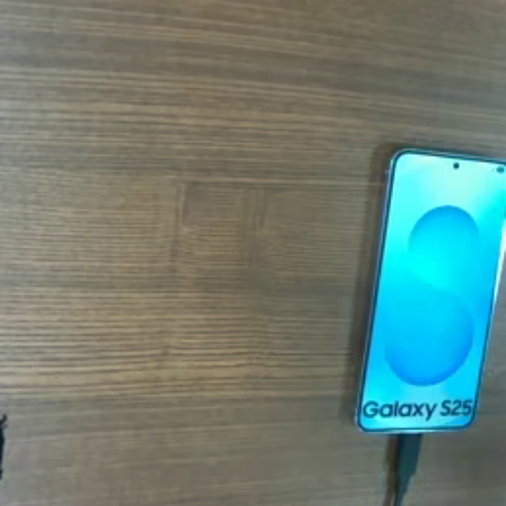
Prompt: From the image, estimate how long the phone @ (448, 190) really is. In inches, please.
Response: Around 5.7 in, longest side.

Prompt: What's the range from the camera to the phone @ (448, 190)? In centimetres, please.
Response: It's 31.8 cm away.

